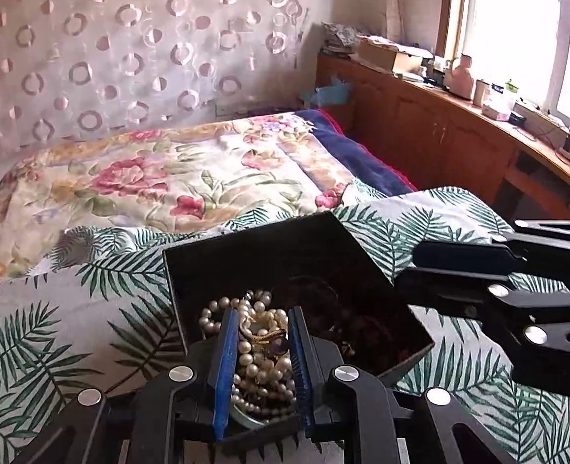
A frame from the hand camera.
Would you say the spot at pixel (94,163) or the spot at pixel (406,168) is farther from the camera? Reply in plain English.
The spot at pixel (406,168) is further.
depth from camera for the spot at pixel (36,56)
Reply in plain English.
I'd say 1092 mm.
In the actual world, the spot at pixel (94,163) is how far from the spot at pixel (131,16)? Reply in plain English.
I get 1061 mm.
Estimate the distance between the camera and the spot at pixel (255,144). Reply in plain English.
Roughly 1126 mm.
Tell me the distance between the camera and the spot at pixel (397,47). Reply in plain English.
Approximately 1362 mm.
For the spot at pixel (198,244) and the spot at pixel (131,16), whose distance to the camera is larger? Reply in plain English.
The spot at pixel (131,16) is further away.
how far between the spot at pixel (397,47) and the spot at pixel (406,168)
Reply in plain English.
It's about 692 mm.
